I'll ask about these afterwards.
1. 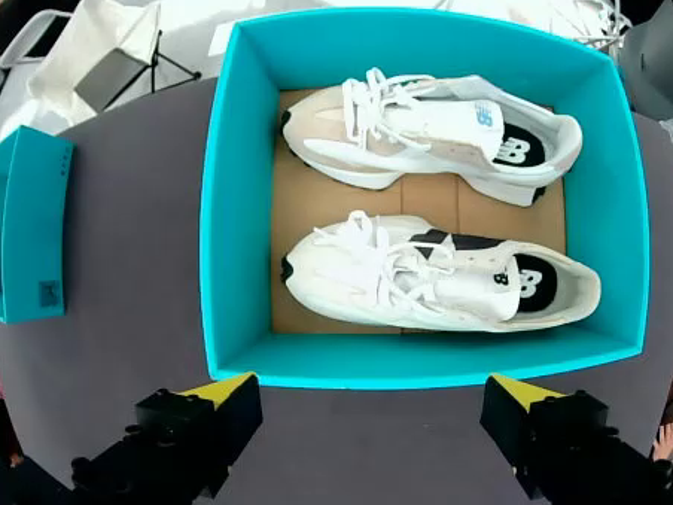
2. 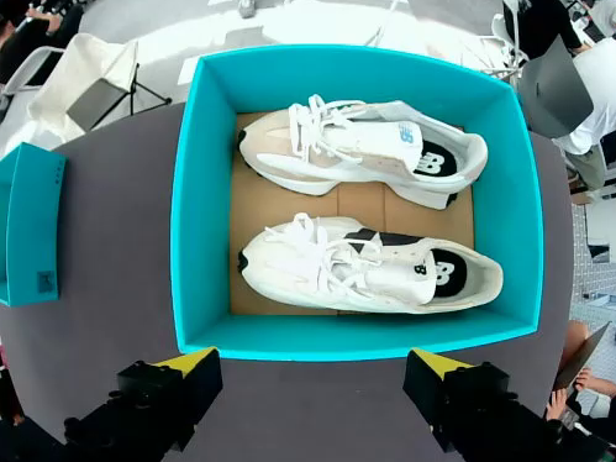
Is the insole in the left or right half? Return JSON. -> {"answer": "right"}
